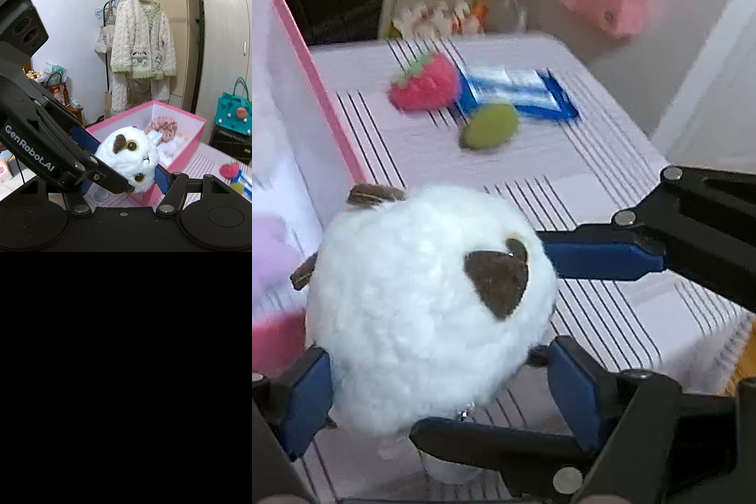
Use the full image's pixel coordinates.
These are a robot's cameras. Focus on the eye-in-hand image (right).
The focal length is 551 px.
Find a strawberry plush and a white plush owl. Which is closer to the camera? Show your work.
Strawberry plush: at (426, 85), depth ~ 47.4 cm
White plush owl: at (426, 307), depth ~ 13.9 cm
Comparison: 13.9 < 47.4
Closer: white plush owl
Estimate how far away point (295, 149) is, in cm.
40.8
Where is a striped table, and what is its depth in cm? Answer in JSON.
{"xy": [589, 180], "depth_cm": 49.0}
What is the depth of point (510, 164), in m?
0.480
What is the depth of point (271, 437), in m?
0.079
